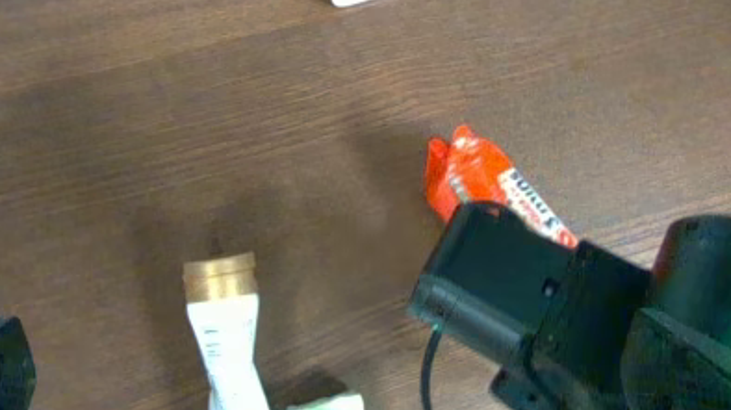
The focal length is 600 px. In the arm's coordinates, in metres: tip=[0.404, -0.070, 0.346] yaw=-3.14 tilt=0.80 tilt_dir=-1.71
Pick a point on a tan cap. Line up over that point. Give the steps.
Tan cap: pixel (221, 279)
Where the gripper would land: (259, 341)
Offset right in the image ≈ -0.028 m
Offset up in the image ≈ 0.038 m
Image right, in the arm's axes = (cos(yaw), sin(yaw)) = (cos(-3.14), sin(-3.14)) = (-1.000, -0.002)
Image up, in the arm's axes = (-sin(yaw), cos(yaw)) = (0.002, -1.000)
Move = offset right × image right + offset up × image up = -0.028 × (-1.000, -0.002) + 0.038 × (0.002, -1.000) = (0.028, -0.038) m
New position = tip + move = (0.404, -0.070) + (0.028, -0.038) = (0.432, -0.108) m
Length of the move = √(0.028² + (-0.038)²) = 0.047 m
Lined up already (within 0.02 m)? 0.047 ≥ 0.02, so no
